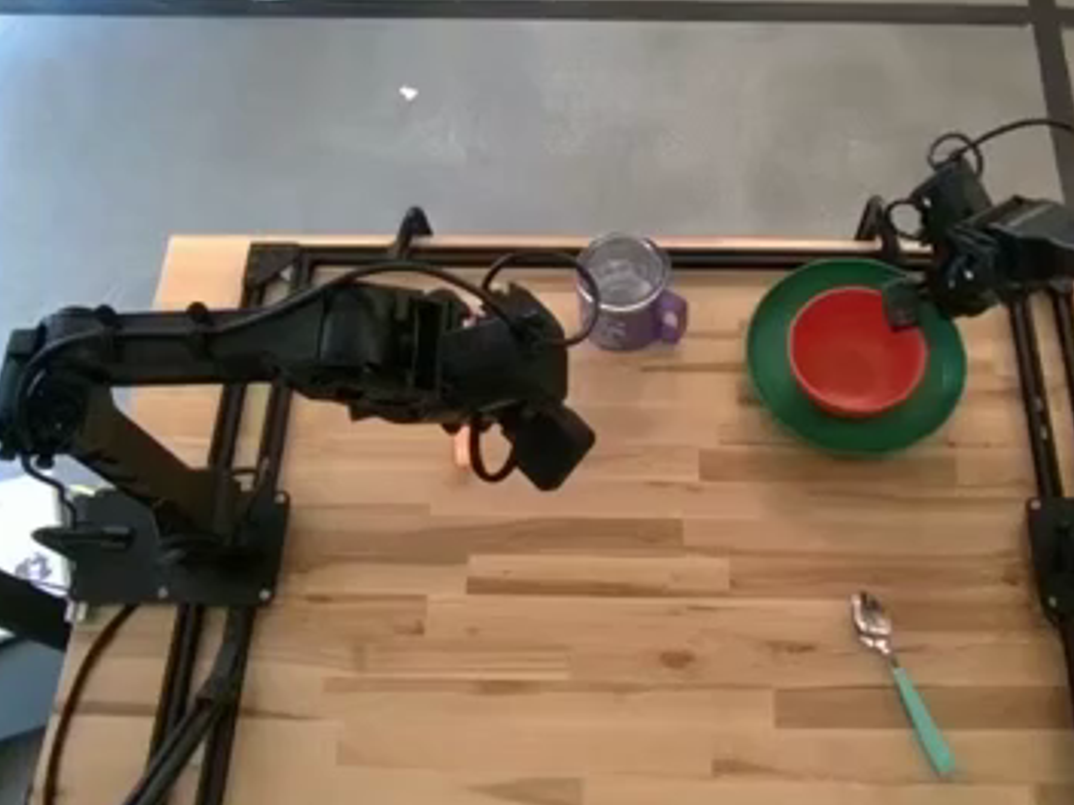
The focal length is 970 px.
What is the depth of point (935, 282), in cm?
106.1
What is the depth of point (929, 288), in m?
1.067
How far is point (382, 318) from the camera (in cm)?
62.6
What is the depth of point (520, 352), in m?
0.636
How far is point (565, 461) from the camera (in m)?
0.752
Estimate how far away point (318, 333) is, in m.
0.617
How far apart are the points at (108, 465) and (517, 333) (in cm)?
37.5
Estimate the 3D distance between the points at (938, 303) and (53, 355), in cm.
83.3
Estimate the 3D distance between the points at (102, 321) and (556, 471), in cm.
32.9
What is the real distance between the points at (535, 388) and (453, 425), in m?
0.114
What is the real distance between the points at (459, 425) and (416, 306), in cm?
10.8
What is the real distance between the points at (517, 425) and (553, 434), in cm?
3.7
